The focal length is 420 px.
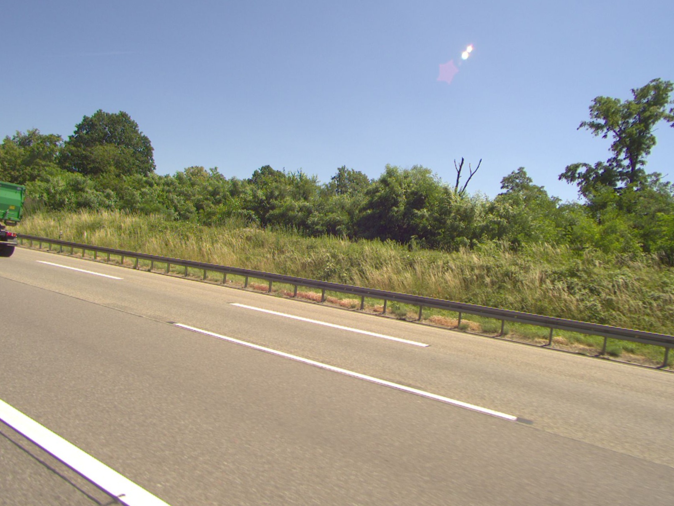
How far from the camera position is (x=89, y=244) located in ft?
91.5

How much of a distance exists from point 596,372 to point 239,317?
8.05m

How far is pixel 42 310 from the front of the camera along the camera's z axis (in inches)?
303

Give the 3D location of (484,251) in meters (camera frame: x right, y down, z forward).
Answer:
(6.47, -0.04, 18.22)

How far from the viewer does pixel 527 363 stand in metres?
8.78

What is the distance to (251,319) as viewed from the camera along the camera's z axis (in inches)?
384

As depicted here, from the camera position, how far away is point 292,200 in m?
30.4

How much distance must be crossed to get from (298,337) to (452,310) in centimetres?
684

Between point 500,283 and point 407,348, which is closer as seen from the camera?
point 407,348

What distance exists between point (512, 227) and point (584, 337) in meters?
8.96

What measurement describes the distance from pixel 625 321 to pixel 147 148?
259 feet

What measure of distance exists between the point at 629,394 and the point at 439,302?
268 inches

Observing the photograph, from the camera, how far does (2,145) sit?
73.8m

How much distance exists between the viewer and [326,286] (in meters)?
16.0

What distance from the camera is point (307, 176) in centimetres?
3480

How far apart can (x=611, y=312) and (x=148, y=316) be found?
13.4 meters

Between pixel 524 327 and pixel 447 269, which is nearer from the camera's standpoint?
pixel 524 327

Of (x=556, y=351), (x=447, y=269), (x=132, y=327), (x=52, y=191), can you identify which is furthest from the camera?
(x=52, y=191)

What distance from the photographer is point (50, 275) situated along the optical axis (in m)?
13.6

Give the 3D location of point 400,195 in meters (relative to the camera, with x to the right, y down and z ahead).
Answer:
(4.07, -3.49, 26.67)

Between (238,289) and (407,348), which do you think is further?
(238,289)

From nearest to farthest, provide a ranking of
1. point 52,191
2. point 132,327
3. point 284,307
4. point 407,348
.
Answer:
point 132,327 → point 407,348 → point 284,307 → point 52,191

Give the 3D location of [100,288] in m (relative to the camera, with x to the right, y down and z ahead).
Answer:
(-6.88, 1.00, 12.05)
